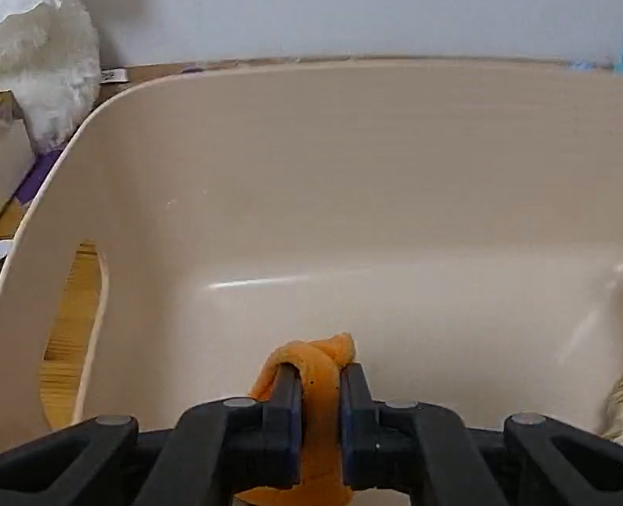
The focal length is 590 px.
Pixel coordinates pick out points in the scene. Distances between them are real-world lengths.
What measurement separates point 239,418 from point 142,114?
170 millimetres

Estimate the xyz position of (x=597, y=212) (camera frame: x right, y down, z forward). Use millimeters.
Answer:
(156, -21, 291)

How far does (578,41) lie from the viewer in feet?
1.668

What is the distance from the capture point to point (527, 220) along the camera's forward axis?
11.62 inches

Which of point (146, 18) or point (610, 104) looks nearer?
point (610, 104)

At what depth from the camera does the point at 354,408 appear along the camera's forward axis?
107 millimetres

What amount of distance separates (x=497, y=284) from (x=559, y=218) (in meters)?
0.050

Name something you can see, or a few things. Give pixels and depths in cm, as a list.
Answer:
- tub (423, 165): 27.3 cm

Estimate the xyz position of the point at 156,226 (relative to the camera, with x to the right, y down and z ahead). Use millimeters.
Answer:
(-73, -12, 271)

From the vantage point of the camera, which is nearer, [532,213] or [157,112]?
[157,112]

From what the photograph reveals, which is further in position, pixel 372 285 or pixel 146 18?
pixel 146 18

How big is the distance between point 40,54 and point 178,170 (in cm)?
20.6

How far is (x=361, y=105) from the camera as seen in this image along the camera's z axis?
25.1 centimetres

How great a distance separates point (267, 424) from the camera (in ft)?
0.340

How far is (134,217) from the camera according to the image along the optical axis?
252 mm

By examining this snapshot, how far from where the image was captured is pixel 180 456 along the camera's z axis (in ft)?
0.272

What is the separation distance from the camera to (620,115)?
0.832 feet

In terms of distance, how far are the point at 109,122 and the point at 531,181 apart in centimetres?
20.2
